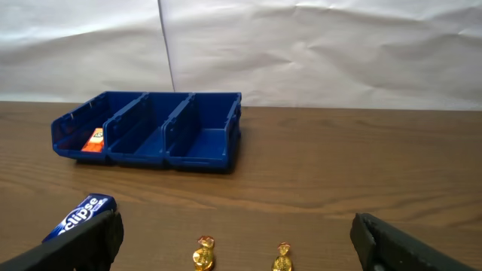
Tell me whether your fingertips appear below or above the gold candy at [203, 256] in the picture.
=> above
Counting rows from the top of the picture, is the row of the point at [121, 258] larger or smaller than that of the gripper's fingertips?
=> larger
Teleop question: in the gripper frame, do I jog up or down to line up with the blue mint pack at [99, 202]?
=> down
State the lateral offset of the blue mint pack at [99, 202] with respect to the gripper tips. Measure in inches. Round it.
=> left 7
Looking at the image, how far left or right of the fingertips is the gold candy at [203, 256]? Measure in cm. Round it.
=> left 4
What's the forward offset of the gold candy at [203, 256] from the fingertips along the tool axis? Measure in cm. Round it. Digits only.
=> 10
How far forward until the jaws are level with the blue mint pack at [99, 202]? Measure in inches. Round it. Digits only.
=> 6
